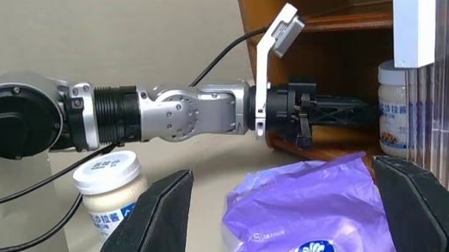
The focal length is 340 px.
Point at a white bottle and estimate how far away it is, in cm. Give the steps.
Location: (111, 182)
Opposite edges: (84, 205), (145, 179)
Size in the image = √((145 − 84)² + (205 − 179)²) = 66 px
True size ≈ 5.3 cm
Distance from the camera = focal length × true size ÷ size in the image = 340 × 5.3 ÷ 66 = 27.3 cm
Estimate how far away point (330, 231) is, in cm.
20.6
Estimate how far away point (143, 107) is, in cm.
30.6
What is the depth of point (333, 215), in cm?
20.9
